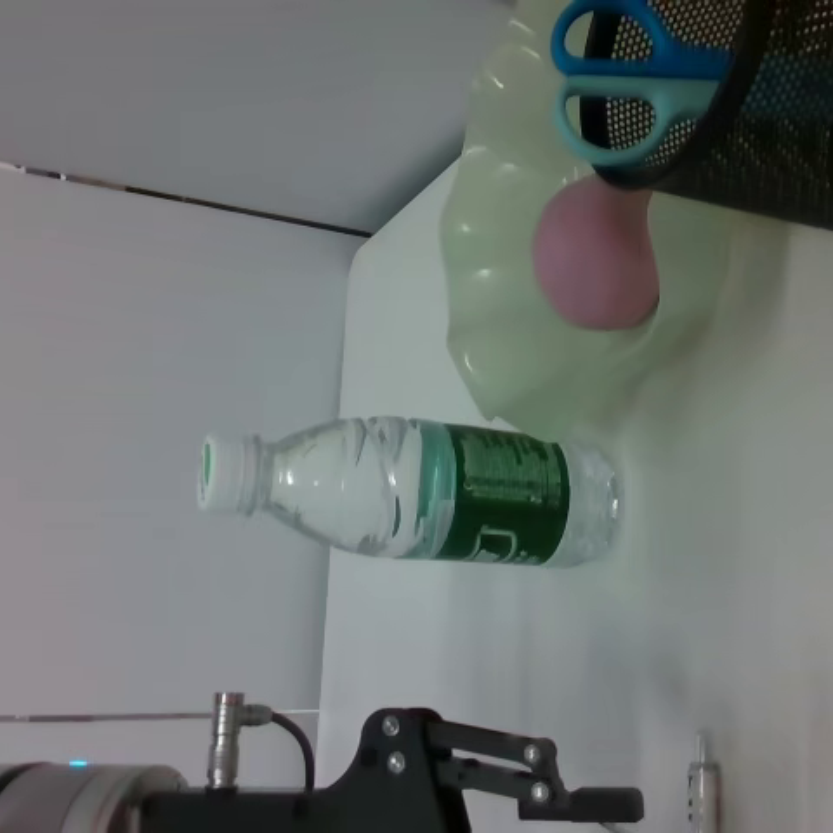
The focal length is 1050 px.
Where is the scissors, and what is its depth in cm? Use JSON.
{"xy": [681, 77], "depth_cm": 30.5}
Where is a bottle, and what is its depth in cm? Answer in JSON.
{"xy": [387, 486], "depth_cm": 42.2}
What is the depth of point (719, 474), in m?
0.41
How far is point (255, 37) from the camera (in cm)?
57.3
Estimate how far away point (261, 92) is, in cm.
64.4
